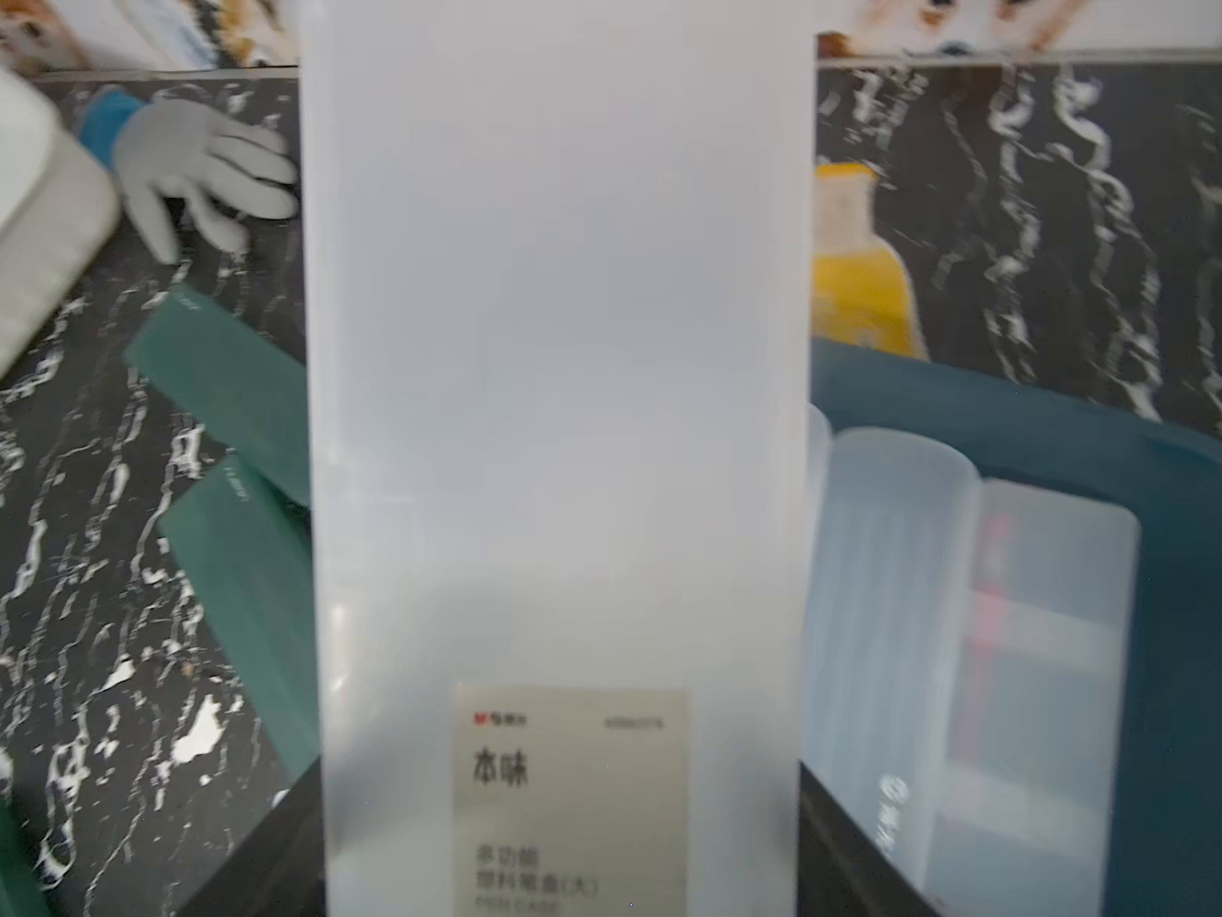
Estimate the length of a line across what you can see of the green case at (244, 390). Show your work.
Real size ≈ 7.1 cm
Opposite edges: (210, 434), (278, 349)
Size in the image = √((278 − 210)² + (434 − 349)²) = 109 px
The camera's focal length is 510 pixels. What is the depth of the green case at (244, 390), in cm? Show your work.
Distance = focal length × real size / size in the image = 510 × 7.1 / 109 = 33.2 cm
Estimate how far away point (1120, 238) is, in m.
0.314
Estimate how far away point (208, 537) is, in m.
0.332
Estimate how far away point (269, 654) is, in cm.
31.0
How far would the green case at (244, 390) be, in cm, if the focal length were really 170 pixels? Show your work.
Distance = focal length × real size / size in the image = 170 × 7.1 / 109 = 11.1 cm
